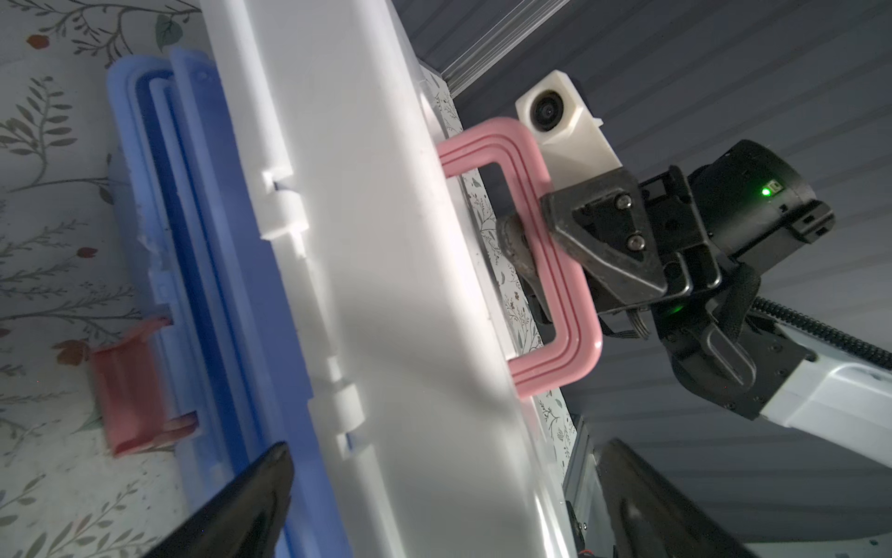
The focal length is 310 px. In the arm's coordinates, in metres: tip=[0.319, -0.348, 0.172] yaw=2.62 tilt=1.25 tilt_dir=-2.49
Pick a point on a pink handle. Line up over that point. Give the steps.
Pink handle: at (579, 309)
Where the gripper would land: (229, 484)
Offset right in the picture ≈ 0.043 m
Offset up in the picture ≈ 0.052 m
Picture right, in the arm's axes = (cos(yaw), sin(yaw)) = (cos(2.62), sin(2.62)) = (-0.867, 0.498)
Picture up, in the arm's axes = (-sin(yaw), cos(yaw)) = (-0.498, -0.867)
Move = offset right × picture right + offset up × picture up = 0.043 × (-0.867, 0.498) + 0.052 × (-0.498, -0.867) = (-0.063, -0.024) m
Target = tip + move = (0.319, -0.348) + (-0.063, -0.024) = (0.256, -0.372) m
Length of the move = √((-0.063)² + (-0.024)²) = 0.067 m
Lined up already (within 0.02 m)? 0.067 ≥ 0.02, so no
